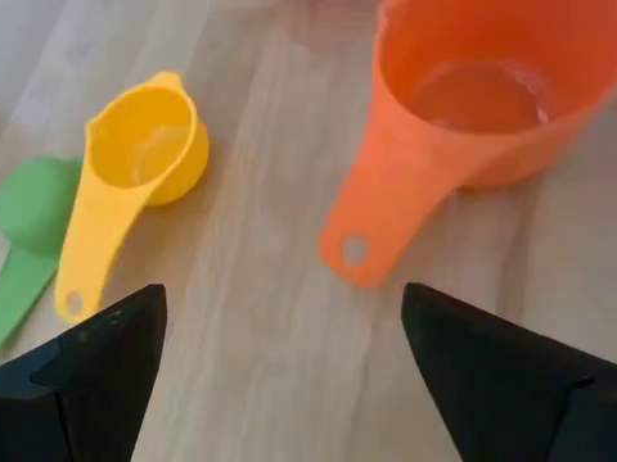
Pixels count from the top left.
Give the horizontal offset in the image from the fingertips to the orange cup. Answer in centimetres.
Right: 10.7 cm.
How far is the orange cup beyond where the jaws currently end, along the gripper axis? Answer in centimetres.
11.2 cm.
